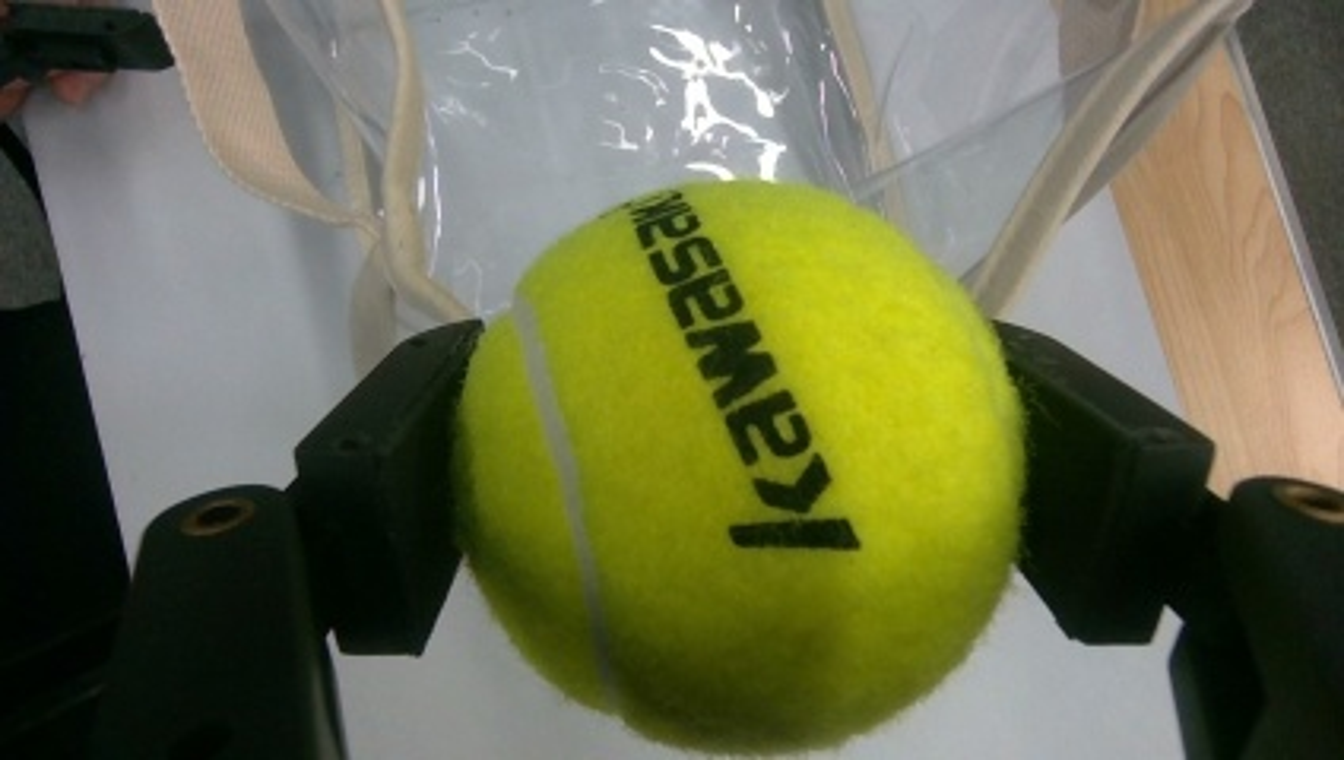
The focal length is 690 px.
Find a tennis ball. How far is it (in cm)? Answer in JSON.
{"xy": [740, 448], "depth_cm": 6.4}
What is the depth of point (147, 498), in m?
0.311
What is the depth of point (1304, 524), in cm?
6.3
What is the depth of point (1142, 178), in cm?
35.1
